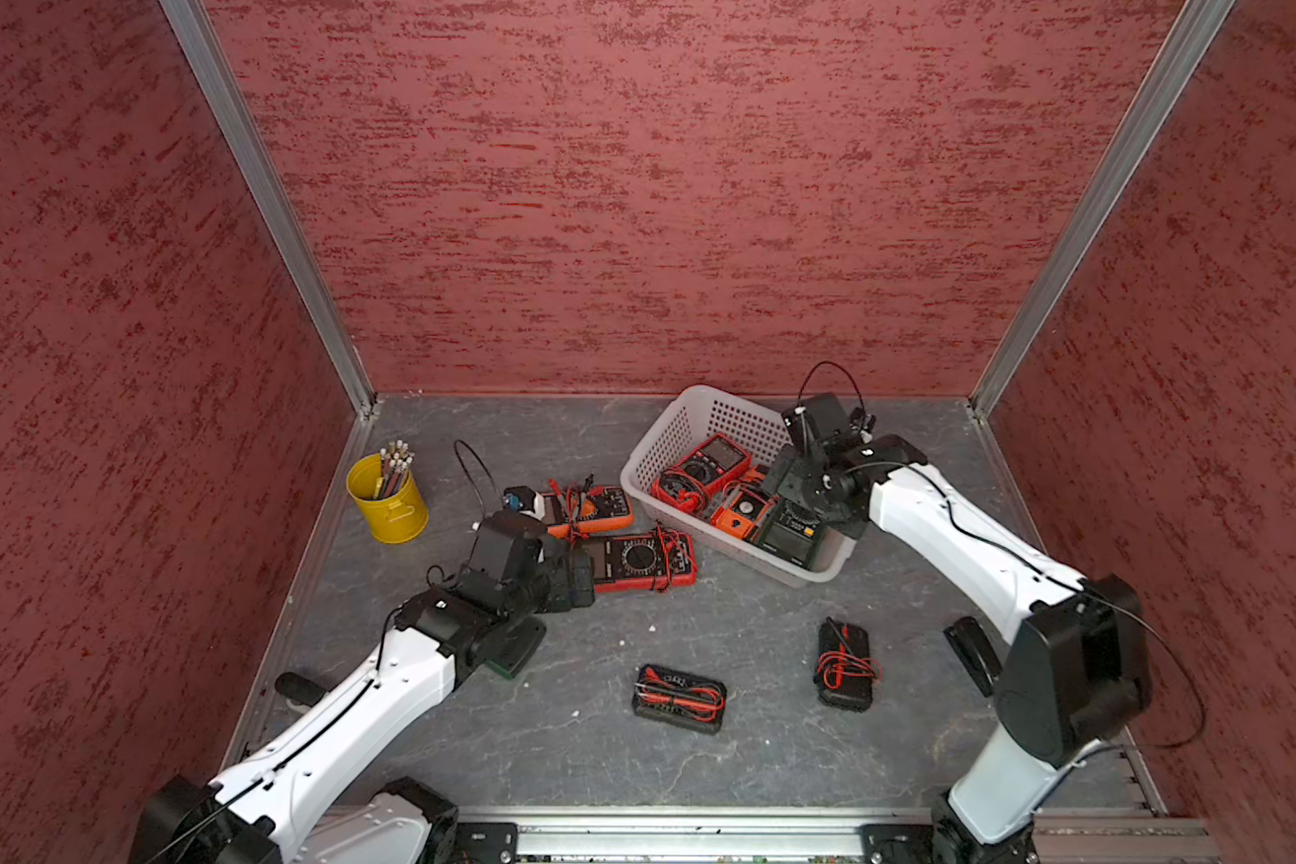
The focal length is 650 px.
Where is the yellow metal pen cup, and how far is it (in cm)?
(400, 517), 97.2 cm
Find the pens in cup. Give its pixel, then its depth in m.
(396, 457), 0.912 m
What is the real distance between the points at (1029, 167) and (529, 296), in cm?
77.7
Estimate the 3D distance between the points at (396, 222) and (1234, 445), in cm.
113.9
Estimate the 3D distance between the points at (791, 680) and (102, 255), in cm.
94.9
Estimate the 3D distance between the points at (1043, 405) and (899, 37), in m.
0.646
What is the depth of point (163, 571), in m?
0.754
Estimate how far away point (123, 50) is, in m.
0.696
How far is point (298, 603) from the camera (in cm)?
101.2
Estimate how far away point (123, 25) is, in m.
0.696
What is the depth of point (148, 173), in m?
0.730
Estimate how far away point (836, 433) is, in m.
0.695
